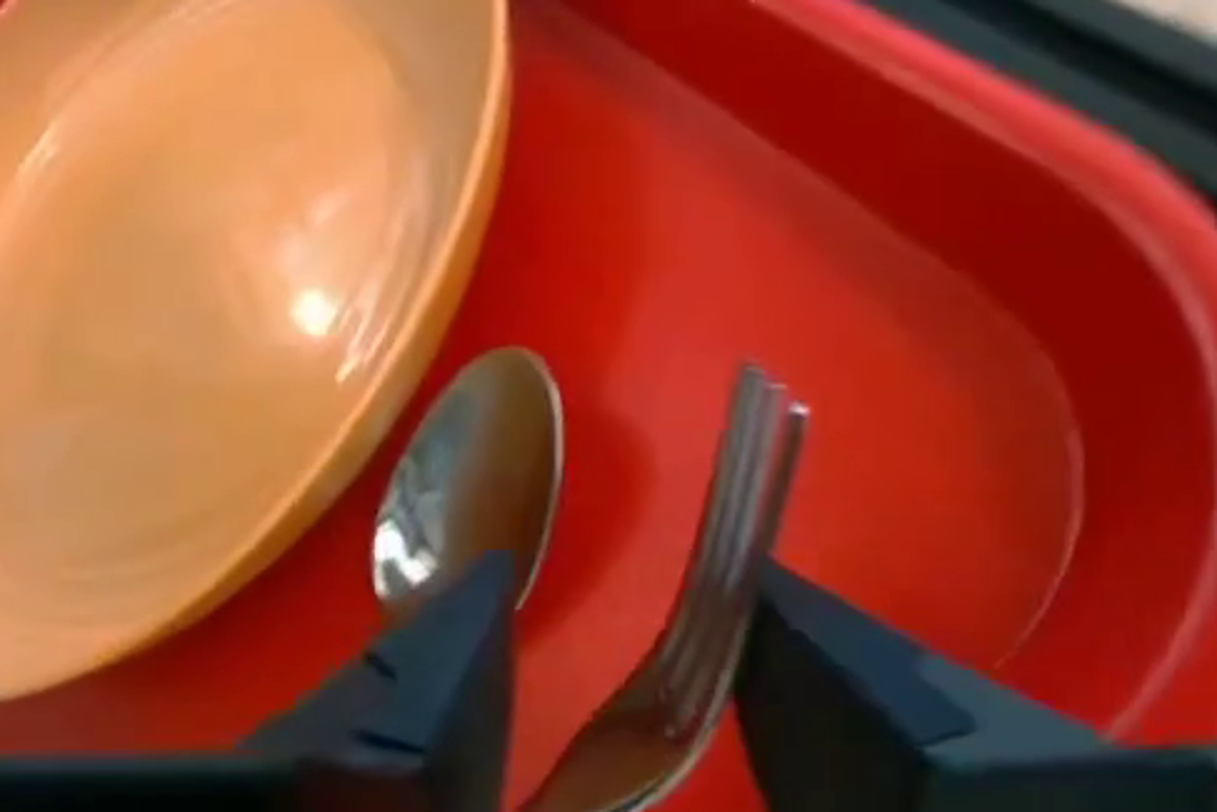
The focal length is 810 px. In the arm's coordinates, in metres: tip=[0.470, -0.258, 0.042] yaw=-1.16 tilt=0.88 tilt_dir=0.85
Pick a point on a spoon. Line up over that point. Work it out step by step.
Spoon: at (473, 465)
Where the gripper would land: (708, 631)
Gap right in the image ≈ -0.036 m
Gap up in the image ≈ 0.029 m
Image right, in the arm's axes = (cos(yaw), sin(yaw)) = (cos(-1.16), sin(-1.16)) = (0.399, -0.917)
Image up, in the arm's axes = (-sin(yaw), cos(yaw)) = (0.917, 0.399)
Move = gap right * image right + gap up * image up = -0.036 * (0.399, -0.917) + 0.029 * (0.917, 0.399) = (0.012, 0.045) m
Goal = tip + move = (0.470, -0.258) + (0.012, 0.045) = (0.482, -0.213) m
Distance to move = sqrt(0.012^2 + 0.045^2) = 0.047 m
Lined up to begin with (within 0.02 m)? 0.047 >= 0.02, so no
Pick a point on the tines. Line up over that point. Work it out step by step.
Tines: at (673, 665)
Where the gripper would land: (708, 631)
Gap right in the image ≈ 0.008 m, after correcting for the viewing angle (in raw pixels, the point is left of the landing spot)
Gap up in the image ≈ -0.012 m
Image right, in the arm's axes = (cos(yaw), sin(yaw)) = (cos(-1.16), sin(-1.16)) = (0.399, -0.917)
Image up, in the arm's axes = (-sin(yaw), cos(yaw)) = (0.917, 0.399)
Move = gap right * image right + gap up * image up = 0.008 * (0.399, -0.917) + (-0.012) * (0.917, 0.399) = (-0.008, -0.012) m
Goal = tip + move = (0.470, -0.258) + (-0.008, -0.012) = (0.462, -0.270) m
Distance to move = sqrt((-0.008)^2 + (-0.012)^2) = 0.014 m
Lined up to begin with (within 0.02 m)? 0.014 < 0.02, so yes
